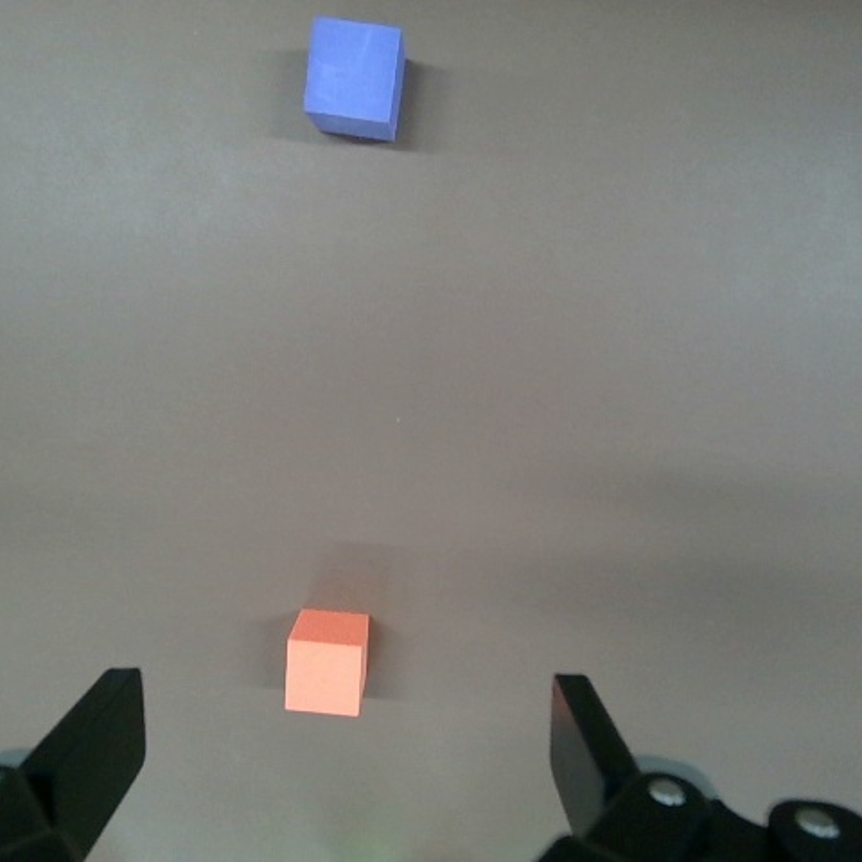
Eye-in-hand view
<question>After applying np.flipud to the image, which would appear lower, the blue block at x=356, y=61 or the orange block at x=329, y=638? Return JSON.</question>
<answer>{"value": "the blue block"}</answer>
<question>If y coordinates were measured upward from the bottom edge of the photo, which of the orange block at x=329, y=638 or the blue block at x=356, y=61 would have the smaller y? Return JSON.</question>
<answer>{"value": "the orange block"}</answer>
